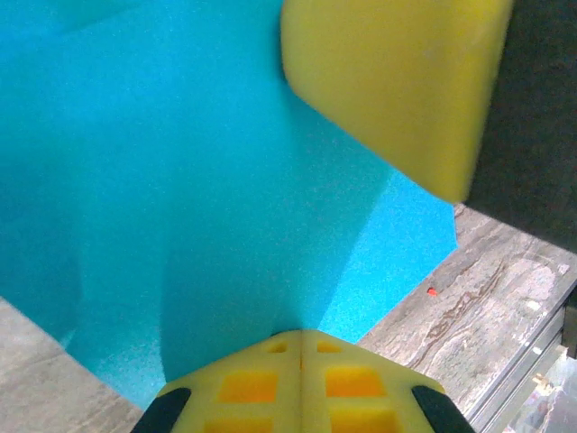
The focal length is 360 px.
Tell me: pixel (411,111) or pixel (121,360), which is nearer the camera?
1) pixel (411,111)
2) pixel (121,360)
1
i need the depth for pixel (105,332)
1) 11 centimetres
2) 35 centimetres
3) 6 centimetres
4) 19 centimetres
3
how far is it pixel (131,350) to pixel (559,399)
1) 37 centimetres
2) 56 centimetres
1
